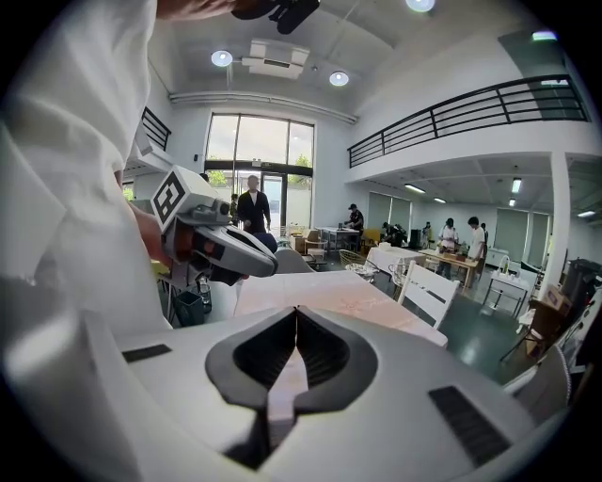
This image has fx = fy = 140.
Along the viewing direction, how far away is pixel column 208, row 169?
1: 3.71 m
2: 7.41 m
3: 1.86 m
1: 3.71 m
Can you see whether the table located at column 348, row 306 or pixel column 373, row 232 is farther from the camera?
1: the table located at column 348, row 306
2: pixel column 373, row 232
2: pixel column 373, row 232
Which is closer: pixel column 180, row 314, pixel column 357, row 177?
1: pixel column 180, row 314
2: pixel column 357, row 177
1: pixel column 180, row 314
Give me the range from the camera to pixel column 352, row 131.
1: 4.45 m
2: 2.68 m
1: 4.45 m
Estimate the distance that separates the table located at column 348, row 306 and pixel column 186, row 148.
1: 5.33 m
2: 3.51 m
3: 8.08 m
1: 5.33 m
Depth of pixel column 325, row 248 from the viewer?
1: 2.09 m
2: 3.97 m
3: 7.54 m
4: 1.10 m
2: 3.97 m
